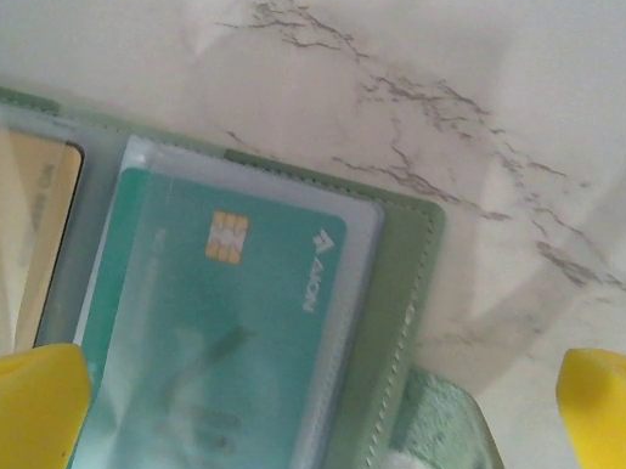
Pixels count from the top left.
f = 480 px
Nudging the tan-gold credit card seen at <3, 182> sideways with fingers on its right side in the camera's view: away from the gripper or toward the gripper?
Away from the gripper.

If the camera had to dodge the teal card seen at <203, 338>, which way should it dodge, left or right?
Right.

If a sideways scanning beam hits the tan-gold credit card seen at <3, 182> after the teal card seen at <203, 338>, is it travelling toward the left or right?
Left.

